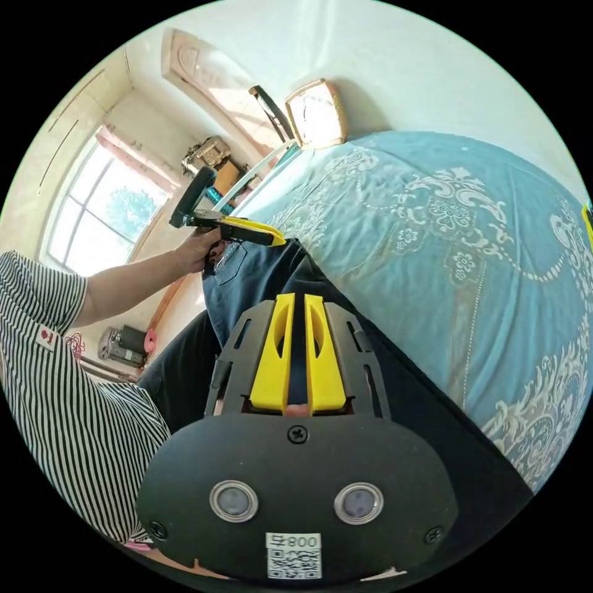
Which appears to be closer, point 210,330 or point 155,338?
point 210,330

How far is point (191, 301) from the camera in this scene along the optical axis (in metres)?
2.48

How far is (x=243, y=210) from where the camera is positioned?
3.101 feet

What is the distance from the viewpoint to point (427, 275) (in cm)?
27.0

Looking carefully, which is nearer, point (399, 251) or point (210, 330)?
point (399, 251)

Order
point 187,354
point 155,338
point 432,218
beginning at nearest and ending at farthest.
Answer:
point 432,218 < point 187,354 < point 155,338

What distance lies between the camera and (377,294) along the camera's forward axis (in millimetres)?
313

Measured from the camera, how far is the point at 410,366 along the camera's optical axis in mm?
218

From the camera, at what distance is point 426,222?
307mm

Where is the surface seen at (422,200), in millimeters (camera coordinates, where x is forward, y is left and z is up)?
(332, -319, 260)

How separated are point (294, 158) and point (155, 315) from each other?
13.801ft

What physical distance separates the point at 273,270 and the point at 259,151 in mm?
2382

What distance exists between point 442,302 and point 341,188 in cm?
50.6

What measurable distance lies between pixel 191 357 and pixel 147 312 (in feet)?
13.65

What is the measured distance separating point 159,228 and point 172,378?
3564mm

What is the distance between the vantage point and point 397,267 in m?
0.31

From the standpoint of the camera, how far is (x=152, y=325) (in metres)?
3.25

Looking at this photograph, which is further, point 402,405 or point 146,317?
point 146,317

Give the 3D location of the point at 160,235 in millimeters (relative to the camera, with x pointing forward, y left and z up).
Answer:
(2641, 2726, 1302)

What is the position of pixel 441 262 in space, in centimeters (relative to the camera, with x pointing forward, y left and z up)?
(26.0, -27.4, 7.6)

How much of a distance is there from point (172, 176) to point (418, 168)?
3659mm

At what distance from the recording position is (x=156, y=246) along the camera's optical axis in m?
2.70

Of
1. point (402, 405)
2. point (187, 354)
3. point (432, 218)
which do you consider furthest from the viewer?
point (187, 354)
